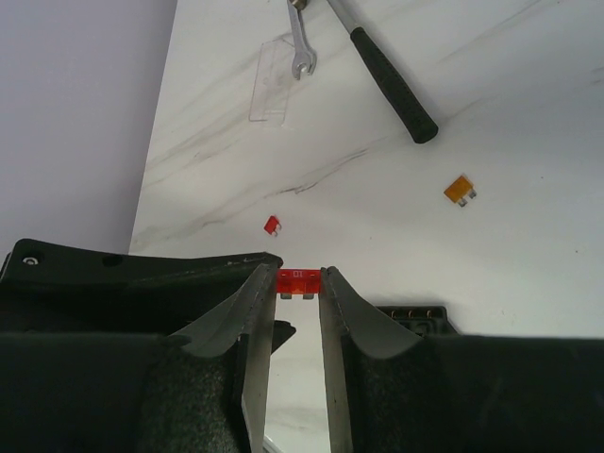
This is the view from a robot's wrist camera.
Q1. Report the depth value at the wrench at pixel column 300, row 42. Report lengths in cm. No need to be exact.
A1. 41 cm.

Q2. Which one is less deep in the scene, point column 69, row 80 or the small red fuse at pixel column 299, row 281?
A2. The small red fuse at pixel column 299, row 281.

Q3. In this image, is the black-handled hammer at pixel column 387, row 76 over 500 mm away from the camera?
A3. No.

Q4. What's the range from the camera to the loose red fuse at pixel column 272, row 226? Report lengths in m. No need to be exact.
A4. 0.42 m.

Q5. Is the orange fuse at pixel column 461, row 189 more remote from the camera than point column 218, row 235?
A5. No.

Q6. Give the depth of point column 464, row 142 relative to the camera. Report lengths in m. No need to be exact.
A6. 0.28 m.

